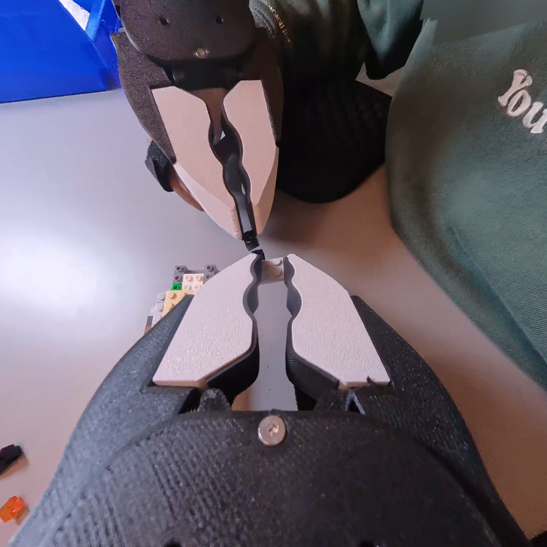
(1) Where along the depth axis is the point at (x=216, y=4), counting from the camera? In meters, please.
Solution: 0.132 meters.
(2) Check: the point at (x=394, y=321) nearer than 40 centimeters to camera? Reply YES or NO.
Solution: YES.
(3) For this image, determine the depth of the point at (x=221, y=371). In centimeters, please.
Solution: 6.6 centimeters.
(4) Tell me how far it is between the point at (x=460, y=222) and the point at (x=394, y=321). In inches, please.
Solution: 3.5 inches.
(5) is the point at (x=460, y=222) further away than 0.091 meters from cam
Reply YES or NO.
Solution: YES.
